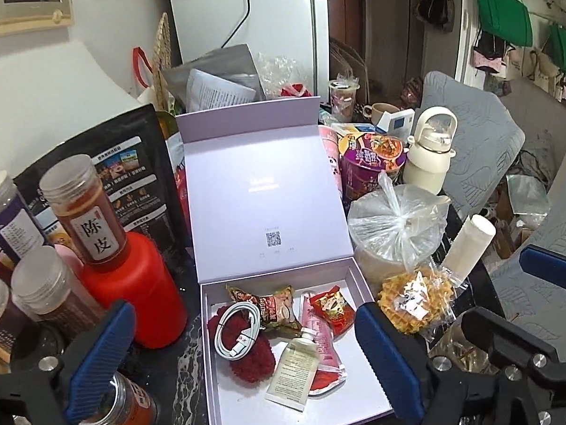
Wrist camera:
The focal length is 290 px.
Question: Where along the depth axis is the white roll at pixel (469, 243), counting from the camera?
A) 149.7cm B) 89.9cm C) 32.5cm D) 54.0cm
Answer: C

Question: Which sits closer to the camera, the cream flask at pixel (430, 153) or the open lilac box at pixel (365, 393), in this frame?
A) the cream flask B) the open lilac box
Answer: B

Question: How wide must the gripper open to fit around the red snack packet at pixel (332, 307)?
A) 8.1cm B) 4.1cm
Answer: B

